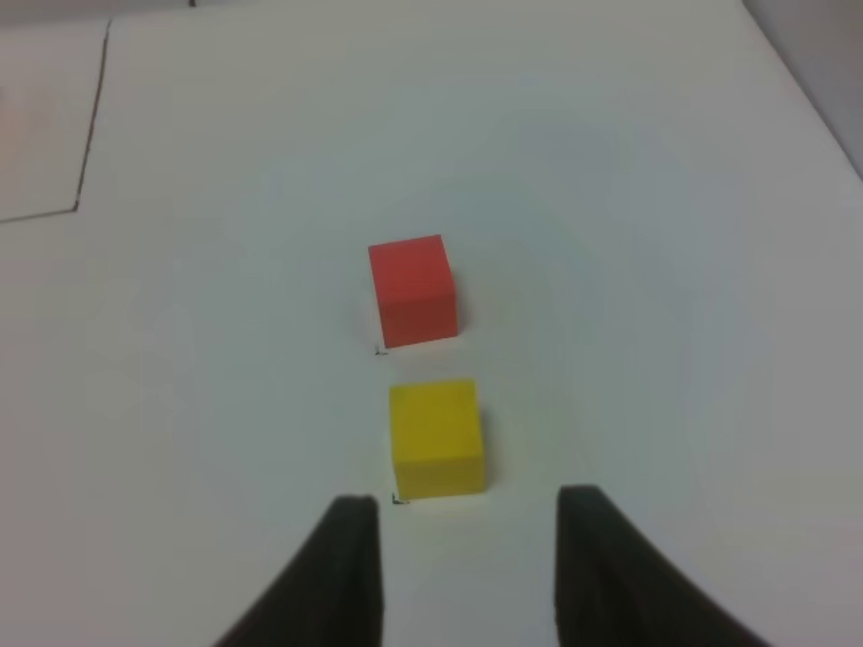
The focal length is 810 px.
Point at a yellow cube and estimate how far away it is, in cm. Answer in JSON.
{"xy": [438, 457], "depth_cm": 35.5}
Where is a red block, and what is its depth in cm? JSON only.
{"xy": [414, 286], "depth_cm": 41.3}
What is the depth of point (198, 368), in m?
0.45
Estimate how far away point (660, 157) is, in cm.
51.9
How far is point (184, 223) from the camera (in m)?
0.52
